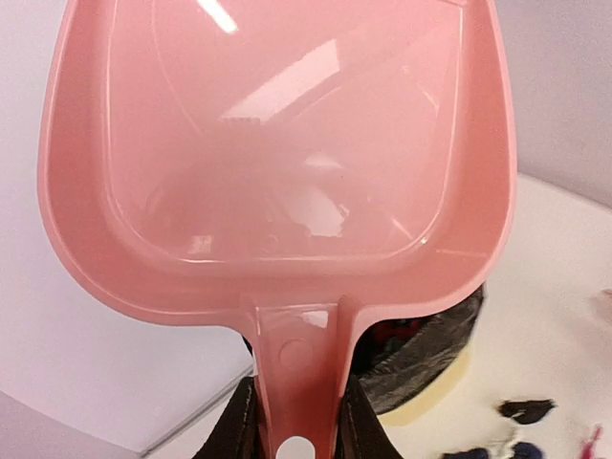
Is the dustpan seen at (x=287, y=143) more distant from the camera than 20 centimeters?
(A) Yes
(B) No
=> (B) No
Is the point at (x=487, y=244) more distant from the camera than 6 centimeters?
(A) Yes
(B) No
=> (A) Yes
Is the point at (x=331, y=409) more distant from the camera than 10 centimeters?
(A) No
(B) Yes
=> (A) No
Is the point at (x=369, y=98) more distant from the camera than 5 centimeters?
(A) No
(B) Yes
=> (B) Yes
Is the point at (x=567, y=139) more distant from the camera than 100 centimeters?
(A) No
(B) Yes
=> (A) No
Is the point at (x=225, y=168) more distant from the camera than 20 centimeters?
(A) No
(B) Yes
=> (A) No
